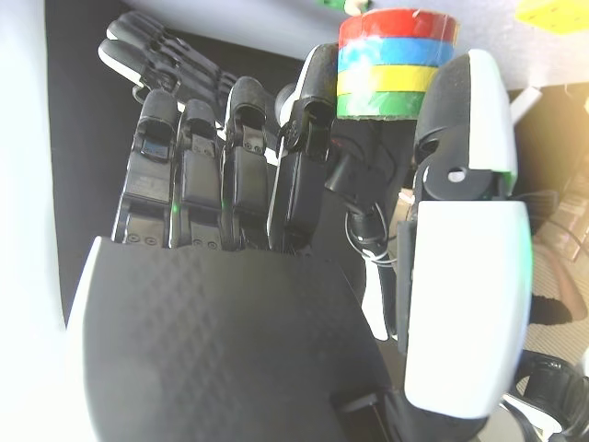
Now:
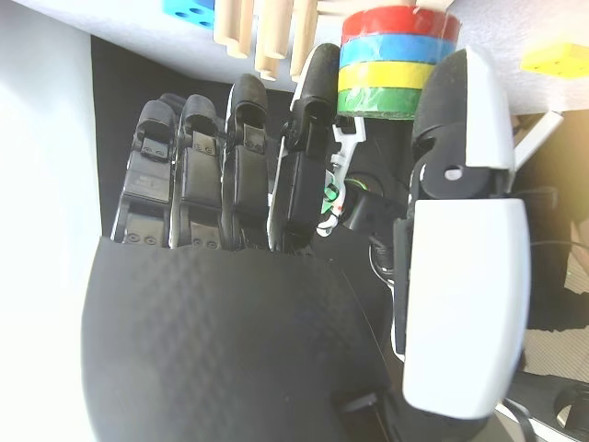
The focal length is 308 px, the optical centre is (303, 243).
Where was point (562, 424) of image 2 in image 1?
[521, 392]
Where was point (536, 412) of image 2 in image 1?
hidden
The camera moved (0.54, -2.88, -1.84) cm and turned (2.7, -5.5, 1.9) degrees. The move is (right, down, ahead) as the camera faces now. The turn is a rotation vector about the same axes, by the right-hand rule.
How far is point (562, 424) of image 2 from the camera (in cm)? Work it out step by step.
Same point in image 1: (521, 392)
Lens distortion: too large to triangulate
Depth by eye ≈ 44.0 cm
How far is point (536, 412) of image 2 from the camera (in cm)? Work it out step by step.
Same point in image 1: hidden, so can't triangulate
Depth by eye ≈ 43.6 cm
